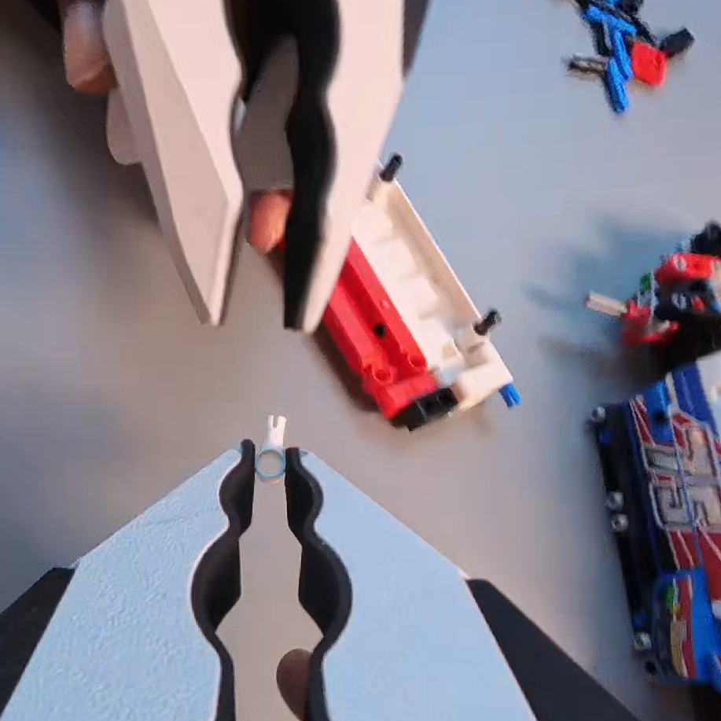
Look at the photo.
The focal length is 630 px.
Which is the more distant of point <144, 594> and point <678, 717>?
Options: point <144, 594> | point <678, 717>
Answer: point <678, 717>
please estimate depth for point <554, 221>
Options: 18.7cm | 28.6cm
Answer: 28.6cm
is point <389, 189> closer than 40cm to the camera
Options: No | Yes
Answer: Yes
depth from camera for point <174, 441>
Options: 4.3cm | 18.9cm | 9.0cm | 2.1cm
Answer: 18.9cm
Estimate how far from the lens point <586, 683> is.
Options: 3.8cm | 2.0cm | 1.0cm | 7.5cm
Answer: 7.5cm
